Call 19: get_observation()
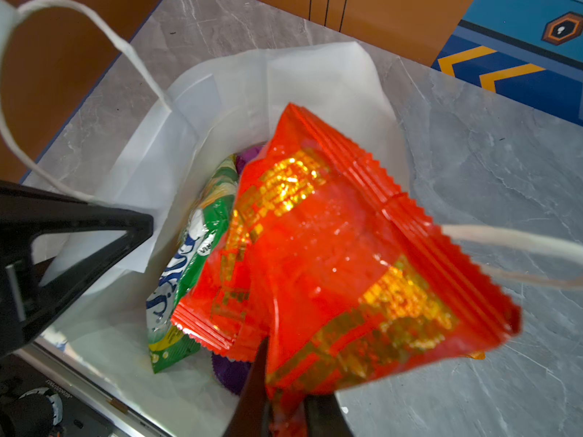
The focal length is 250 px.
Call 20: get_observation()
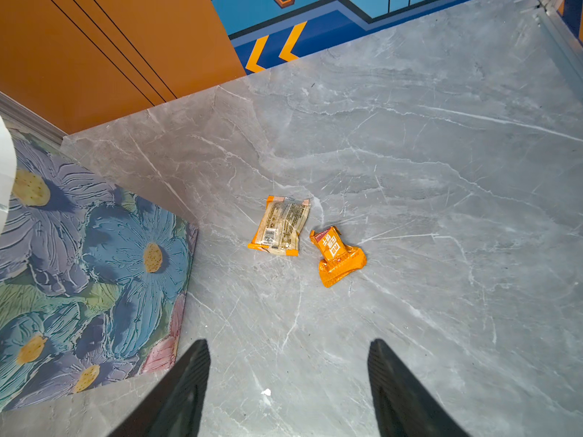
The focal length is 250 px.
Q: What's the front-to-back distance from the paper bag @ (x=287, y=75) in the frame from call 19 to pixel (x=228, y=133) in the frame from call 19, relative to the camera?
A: The gap is 4.9 cm.
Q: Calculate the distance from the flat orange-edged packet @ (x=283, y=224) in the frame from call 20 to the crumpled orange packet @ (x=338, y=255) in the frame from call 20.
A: Looks like 9.2 cm.
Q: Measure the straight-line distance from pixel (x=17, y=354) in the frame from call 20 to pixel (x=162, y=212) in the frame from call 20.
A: Approximately 19.8 cm.
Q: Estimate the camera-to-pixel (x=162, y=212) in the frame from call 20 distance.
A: Somewhere near 35.2 cm.
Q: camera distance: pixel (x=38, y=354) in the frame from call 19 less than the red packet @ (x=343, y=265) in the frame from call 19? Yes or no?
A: no
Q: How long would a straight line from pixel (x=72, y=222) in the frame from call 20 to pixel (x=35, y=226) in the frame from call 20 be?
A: The distance is about 2.9 cm.
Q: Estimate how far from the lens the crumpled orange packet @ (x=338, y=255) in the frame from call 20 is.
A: 34.5 cm, roughly.
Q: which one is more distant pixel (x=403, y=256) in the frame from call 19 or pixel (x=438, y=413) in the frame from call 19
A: It would be pixel (x=438, y=413) in the frame from call 19.
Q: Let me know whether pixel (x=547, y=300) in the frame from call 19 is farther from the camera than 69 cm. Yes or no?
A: no
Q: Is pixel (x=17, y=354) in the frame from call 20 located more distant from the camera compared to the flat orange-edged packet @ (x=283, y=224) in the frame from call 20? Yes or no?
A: no
